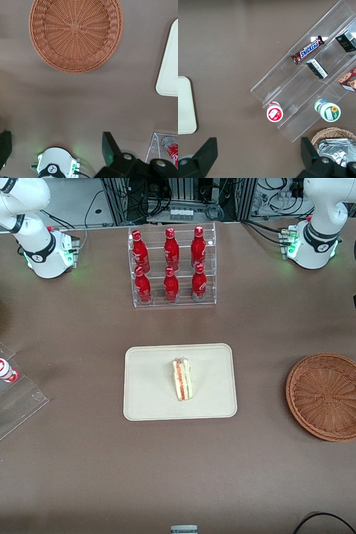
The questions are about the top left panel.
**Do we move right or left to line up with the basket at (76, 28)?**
right

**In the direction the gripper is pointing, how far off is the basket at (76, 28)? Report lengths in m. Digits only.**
0.393

